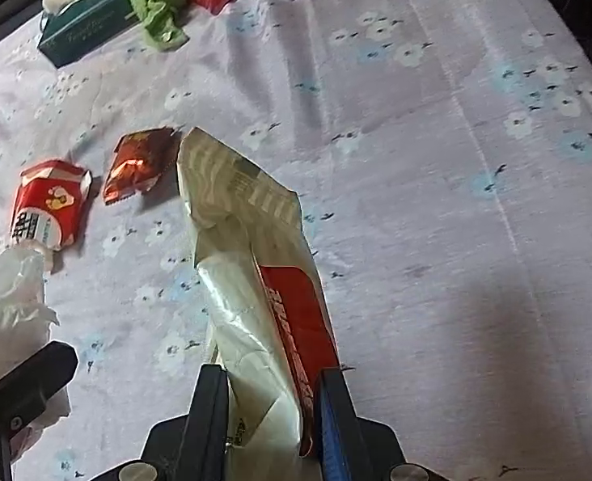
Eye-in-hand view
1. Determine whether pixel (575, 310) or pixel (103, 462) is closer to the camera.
Pixel (575, 310).
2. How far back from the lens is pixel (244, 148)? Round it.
~35 centimeters.
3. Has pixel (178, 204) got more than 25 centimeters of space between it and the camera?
Yes.
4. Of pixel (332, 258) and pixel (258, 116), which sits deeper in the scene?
Pixel (258, 116).
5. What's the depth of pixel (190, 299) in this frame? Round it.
~30 centimeters.
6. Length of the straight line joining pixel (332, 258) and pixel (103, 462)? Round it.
~18 centimeters.
